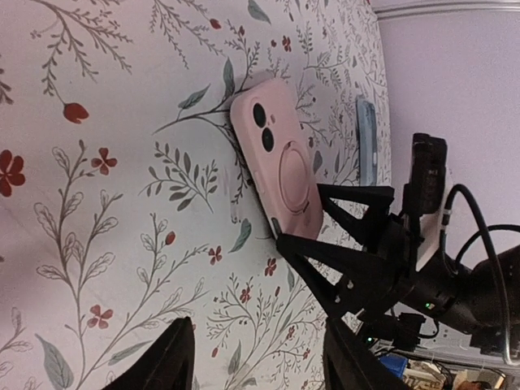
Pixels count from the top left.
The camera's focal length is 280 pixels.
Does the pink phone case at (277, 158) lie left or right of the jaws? The pink phone case at (277, 158)? right.
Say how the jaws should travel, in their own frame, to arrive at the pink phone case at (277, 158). Move 1.3cm right, 2.4cm up and 12.5cm forward.
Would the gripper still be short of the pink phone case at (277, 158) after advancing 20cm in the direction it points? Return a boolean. False
